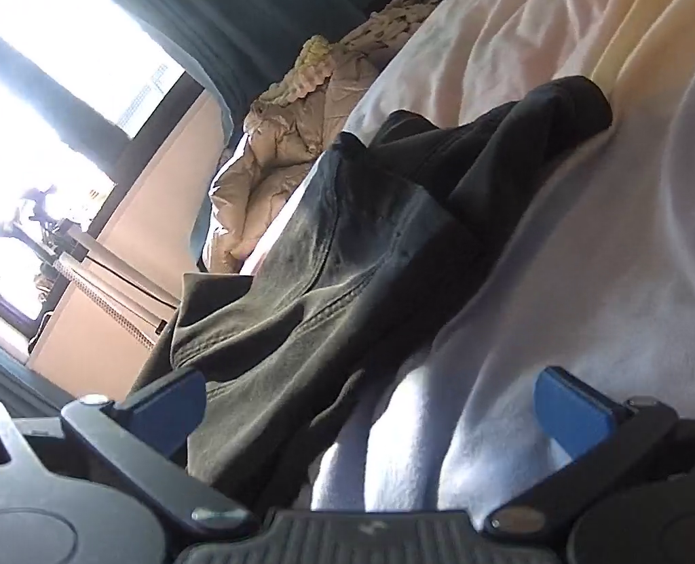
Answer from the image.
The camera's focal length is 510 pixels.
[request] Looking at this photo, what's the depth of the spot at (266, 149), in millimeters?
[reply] Depth: 1147 millimeters.
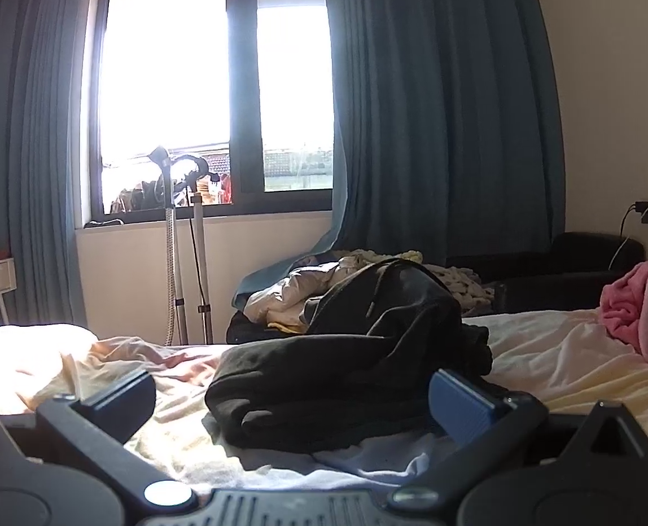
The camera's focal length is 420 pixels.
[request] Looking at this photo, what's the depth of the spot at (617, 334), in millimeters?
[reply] Depth: 638 millimeters.
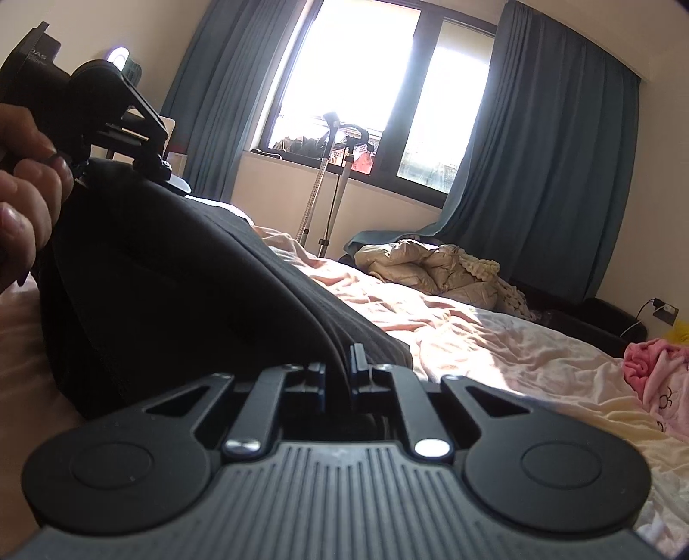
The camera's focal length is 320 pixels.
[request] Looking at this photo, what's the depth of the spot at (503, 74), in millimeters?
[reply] Depth: 1413 millimeters.
